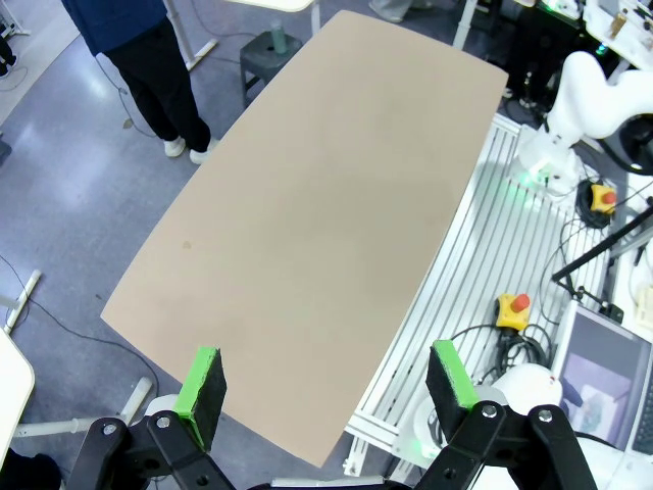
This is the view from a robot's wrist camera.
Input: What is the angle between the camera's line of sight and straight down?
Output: 21 deg
